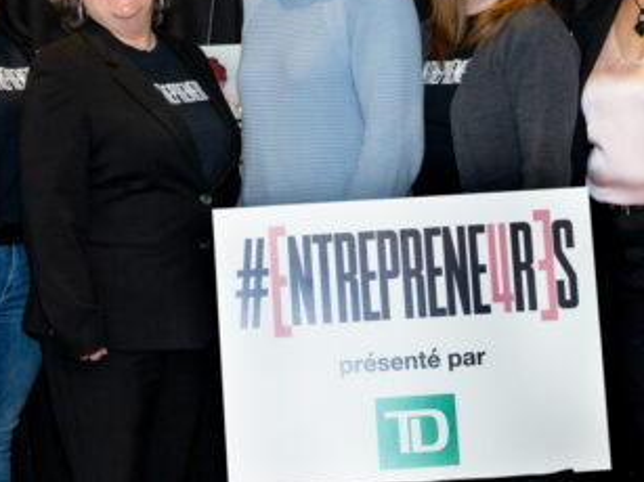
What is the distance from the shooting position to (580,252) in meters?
2.56

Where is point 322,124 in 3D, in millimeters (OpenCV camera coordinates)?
(0, -231, 2816)

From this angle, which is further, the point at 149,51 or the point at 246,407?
the point at 149,51

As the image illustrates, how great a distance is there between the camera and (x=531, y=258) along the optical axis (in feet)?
8.40

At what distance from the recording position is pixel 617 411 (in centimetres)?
328

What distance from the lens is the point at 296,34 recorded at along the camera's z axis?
2833 mm

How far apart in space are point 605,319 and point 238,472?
36.3 inches

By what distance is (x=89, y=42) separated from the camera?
2.92m

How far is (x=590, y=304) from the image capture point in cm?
257

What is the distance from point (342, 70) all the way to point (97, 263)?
0.63m

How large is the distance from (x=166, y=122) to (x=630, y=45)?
0.97m

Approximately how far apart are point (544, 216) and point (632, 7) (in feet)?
2.24

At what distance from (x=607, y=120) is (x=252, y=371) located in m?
0.93

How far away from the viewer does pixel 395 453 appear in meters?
2.56

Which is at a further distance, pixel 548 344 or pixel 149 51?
pixel 149 51

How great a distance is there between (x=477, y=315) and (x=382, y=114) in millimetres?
452

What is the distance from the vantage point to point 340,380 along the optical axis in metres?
2.56

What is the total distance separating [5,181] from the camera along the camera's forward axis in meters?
3.11

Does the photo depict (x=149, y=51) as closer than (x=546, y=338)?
No

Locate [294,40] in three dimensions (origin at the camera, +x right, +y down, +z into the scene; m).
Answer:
(-0.05, -0.40, 2.83)

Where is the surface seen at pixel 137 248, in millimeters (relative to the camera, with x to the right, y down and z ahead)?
(-375, 15, 2882)
